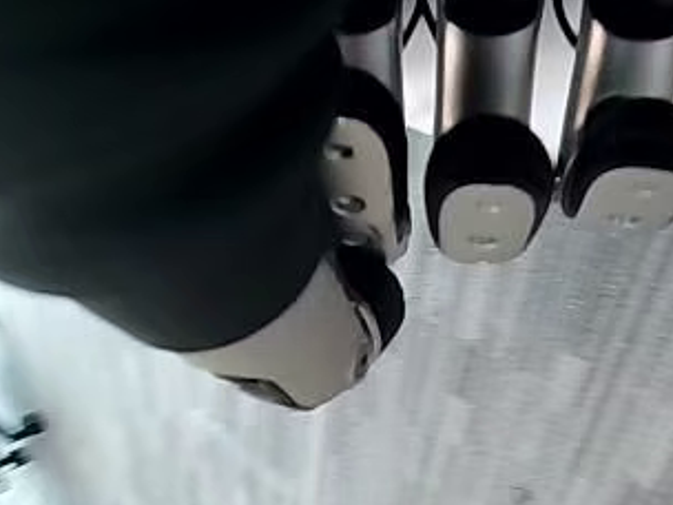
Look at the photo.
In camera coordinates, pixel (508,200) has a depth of 12.4 cm.
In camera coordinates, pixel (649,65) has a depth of 10.4 cm.
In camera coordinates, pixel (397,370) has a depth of 104.2 cm.
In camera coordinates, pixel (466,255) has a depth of 14.5 cm.
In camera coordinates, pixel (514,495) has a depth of 93.8 cm.
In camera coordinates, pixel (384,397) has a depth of 108.2 cm.
